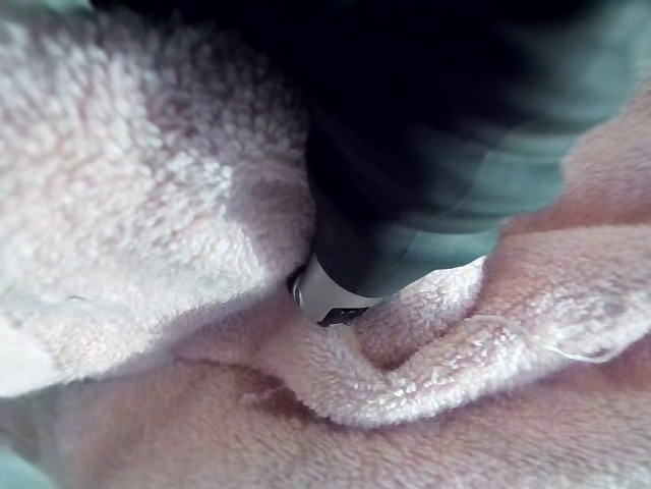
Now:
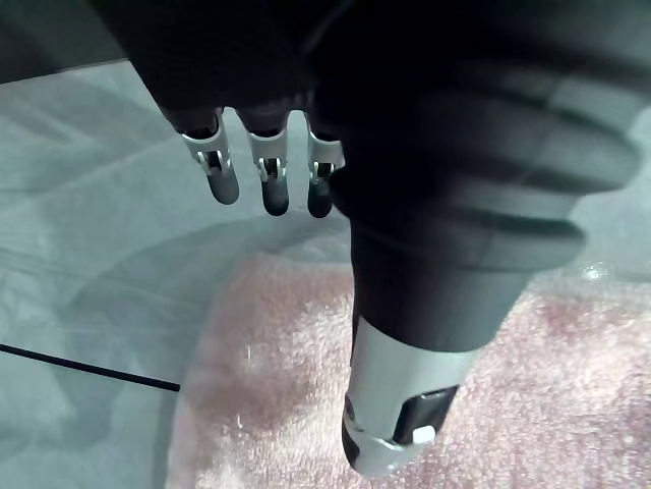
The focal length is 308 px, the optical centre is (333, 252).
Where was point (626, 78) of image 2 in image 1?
moved
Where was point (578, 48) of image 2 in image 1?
on the gripper
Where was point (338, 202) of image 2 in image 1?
on the gripper
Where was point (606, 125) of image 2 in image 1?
moved
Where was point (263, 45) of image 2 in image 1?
moved
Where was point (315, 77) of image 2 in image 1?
on the gripper
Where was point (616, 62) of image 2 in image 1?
on the gripper
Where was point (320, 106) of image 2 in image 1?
on the gripper
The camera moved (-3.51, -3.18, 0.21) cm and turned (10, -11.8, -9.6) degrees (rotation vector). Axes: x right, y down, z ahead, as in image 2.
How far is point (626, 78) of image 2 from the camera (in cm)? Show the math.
Match in image 1: it moved, so can't triangulate
Estimated depth: about 4.7 cm
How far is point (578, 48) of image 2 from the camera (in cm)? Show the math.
Match in image 1: it moves with the camera, so can't triangulate
Estimated depth: about 4.4 cm
